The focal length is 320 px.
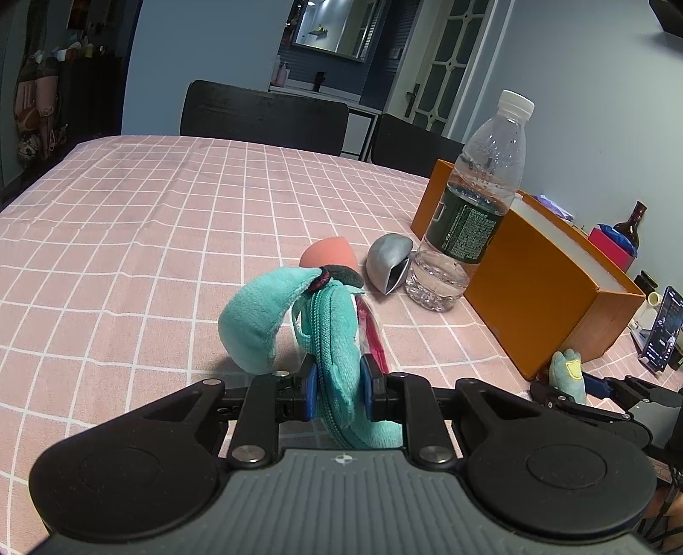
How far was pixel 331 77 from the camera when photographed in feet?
6.963

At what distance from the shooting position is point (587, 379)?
0.226m

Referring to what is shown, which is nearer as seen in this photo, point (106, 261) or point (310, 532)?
point (310, 532)

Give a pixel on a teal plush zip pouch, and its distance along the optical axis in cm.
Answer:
(255, 324), 13.6 cm

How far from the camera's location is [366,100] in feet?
7.213

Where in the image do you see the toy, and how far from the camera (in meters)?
[567,371], 0.222 meters

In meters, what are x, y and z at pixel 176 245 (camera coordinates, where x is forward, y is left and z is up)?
(0.279, 0.162, 0.038)

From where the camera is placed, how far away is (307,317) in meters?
0.138

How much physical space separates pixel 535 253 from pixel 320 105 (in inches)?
25.19

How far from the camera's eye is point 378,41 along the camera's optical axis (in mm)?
1984

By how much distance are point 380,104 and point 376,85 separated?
217mm

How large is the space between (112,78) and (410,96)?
8.668ft

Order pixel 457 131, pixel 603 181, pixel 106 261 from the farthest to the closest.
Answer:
1. pixel 457 131
2. pixel 603 181
3. pixel 106 261

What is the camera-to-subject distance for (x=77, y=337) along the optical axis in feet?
0.536

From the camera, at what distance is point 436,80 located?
157.6cm

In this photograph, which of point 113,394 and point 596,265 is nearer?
point 113,394

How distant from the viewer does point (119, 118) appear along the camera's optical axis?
1.410 metres

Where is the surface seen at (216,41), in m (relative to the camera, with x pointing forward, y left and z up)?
(1.315, 0.721, 1.381)

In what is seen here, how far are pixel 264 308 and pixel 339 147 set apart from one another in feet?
2.304
